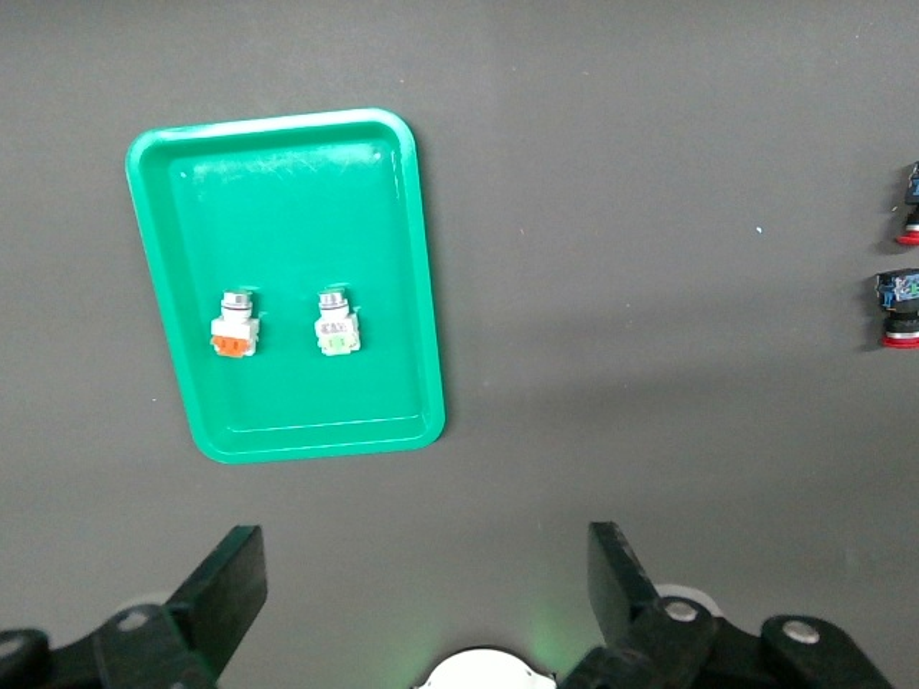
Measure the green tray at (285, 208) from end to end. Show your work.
Actual size ≈ 33.2 cm
Edge pixels: (266, 119), (304, 457)
Size in the image = sqrt((304 - 266)^2 + (457 - 119)^2) = 340 px
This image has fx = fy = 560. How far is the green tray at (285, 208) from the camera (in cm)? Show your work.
Distance = focal length * actual size / size in the image = 560 * 33.2 / 340 = 54.7 cm
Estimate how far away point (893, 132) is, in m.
0.517
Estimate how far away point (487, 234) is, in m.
0.544
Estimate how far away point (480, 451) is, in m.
0.610
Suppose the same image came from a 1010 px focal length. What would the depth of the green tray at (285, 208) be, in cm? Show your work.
Distance = focal length * actual size / size in the image = 1010 * 33.2 / 340 = 98.6 cm
